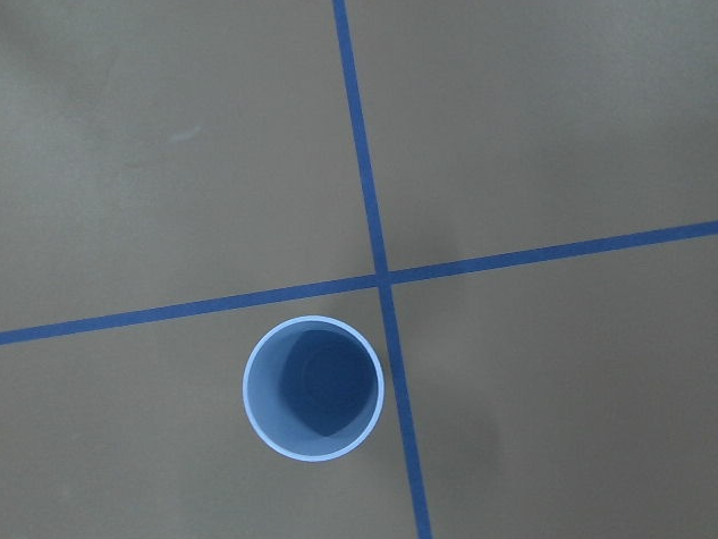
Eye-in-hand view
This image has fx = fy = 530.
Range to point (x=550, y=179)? 40.7 centimetres.
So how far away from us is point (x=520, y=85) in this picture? 41.9 centimetres.
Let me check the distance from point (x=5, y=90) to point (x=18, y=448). 29.8 centimetres.
